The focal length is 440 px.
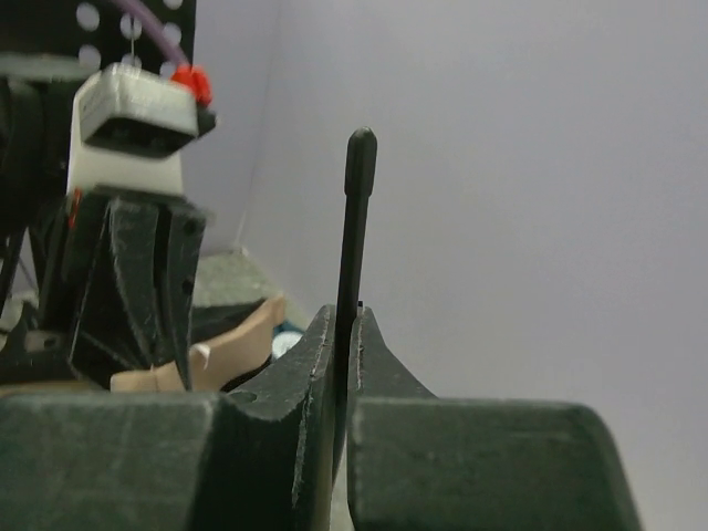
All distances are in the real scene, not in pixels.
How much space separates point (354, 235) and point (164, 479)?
0.093 m

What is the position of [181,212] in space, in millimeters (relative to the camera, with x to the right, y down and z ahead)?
(-97, -27, 234)

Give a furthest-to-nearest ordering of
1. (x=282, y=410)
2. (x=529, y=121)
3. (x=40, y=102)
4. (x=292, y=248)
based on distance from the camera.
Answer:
(x=292, y=248) > (x=529, y=121) > (x=40, y=102) > (x=282, y=410)

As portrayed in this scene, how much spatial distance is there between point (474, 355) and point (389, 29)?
547mm

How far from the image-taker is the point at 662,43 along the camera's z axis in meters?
0.455

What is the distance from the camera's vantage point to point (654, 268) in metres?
0.508

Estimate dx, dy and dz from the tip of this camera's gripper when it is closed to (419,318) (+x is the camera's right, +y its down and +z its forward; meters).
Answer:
(0.106, 0.079, 0.626)

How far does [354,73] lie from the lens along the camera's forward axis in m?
0.776

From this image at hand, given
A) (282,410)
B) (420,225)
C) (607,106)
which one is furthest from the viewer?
(420,225)

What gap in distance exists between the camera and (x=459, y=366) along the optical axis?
73.4 centimetres

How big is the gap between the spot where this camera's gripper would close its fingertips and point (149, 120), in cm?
13.6

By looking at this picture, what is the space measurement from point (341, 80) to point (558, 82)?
1.324ft

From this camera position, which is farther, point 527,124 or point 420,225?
point 420,225

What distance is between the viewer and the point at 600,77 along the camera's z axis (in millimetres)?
504

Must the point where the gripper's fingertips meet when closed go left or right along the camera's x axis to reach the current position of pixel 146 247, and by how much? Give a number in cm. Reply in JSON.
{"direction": "left", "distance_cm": 10.5}

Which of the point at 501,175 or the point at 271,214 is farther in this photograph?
the point at 271,214

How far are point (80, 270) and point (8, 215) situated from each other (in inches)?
3.94

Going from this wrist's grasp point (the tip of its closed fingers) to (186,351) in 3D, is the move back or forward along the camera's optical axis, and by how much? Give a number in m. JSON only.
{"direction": "forward", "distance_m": 0.080}

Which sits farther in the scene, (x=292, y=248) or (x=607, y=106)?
(x=292, y=248)

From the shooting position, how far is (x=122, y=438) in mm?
32

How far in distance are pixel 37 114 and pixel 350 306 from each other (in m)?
0.227

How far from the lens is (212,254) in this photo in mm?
1086

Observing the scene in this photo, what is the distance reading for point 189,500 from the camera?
0.101 feet

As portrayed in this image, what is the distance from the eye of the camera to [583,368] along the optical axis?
59.0cm

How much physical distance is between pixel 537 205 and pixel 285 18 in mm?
638

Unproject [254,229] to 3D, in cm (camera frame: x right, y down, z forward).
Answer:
(-27.4, -8.5, 110.6)

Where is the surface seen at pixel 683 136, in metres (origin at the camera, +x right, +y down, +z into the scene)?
(0.342, -0.135, 0.459)
